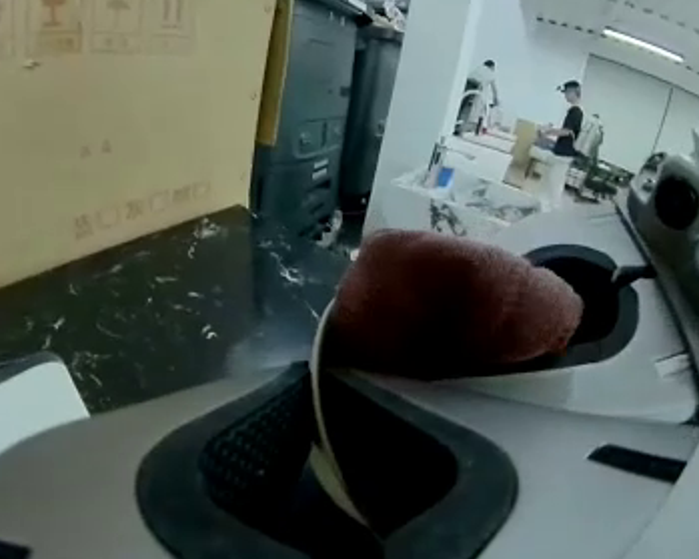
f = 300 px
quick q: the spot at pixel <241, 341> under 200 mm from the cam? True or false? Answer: False
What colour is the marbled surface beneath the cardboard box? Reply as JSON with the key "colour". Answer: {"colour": "black"}
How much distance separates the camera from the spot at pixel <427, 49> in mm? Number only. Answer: 952
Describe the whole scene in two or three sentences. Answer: A gripper with dark pads is in the foreground, with a fuzzy reddish-brown item at its jaws. A large cardboard box stands on a dark marbled surface to the left, with dark plastic bins behind it. In the background, two people are at a cluttered white work area in a bright room.
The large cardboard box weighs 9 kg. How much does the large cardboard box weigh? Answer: 9 kg
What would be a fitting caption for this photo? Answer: A gripper's view of a fuzzy object in a busy workroom, with people in the background.
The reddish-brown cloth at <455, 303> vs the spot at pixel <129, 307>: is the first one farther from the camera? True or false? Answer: False
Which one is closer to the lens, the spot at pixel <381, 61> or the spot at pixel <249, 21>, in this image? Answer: spot at pixel <249, 21>
